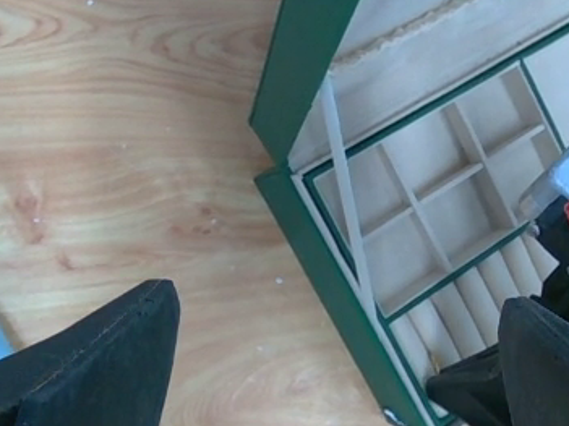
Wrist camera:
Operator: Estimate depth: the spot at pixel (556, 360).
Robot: 10.7 cm.
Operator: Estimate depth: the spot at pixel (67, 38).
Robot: 38.2 cm.
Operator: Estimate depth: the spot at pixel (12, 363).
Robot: 10.1 cm.
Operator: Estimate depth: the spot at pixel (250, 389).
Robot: 40.3 cm.
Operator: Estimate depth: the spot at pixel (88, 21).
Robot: 38.4 cm.
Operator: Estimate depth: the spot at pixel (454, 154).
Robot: 39.1 cm.
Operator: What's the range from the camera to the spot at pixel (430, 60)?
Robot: 37.0 cm.
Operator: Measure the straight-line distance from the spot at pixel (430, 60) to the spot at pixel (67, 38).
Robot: 19.4 cm.
